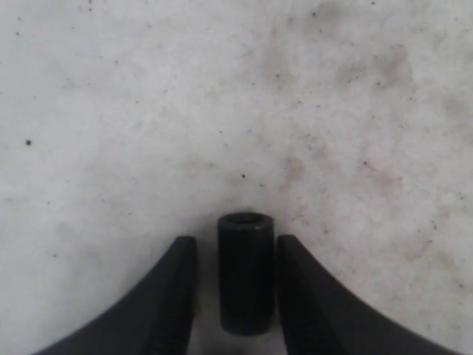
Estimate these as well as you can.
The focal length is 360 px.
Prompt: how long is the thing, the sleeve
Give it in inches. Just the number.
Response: 1.5

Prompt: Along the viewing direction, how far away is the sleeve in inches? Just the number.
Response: 4.3

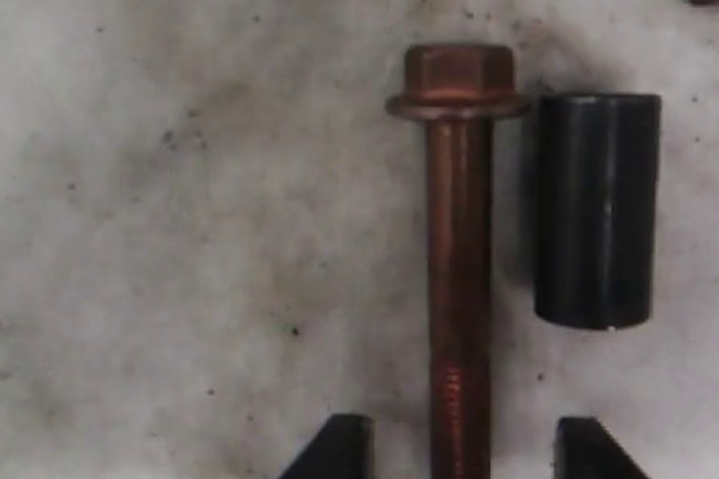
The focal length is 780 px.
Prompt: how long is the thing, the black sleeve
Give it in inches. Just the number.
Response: 1.4

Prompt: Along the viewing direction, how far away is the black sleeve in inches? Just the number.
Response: 4.4

